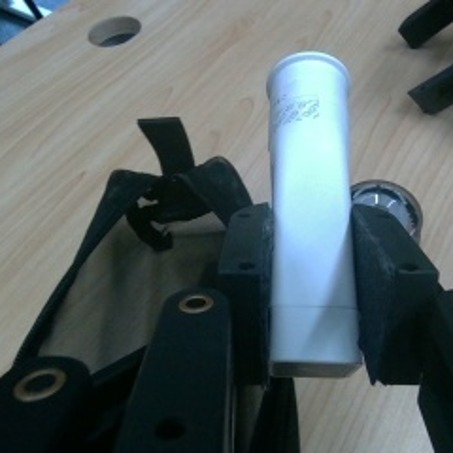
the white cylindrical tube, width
roughly 0.8 in
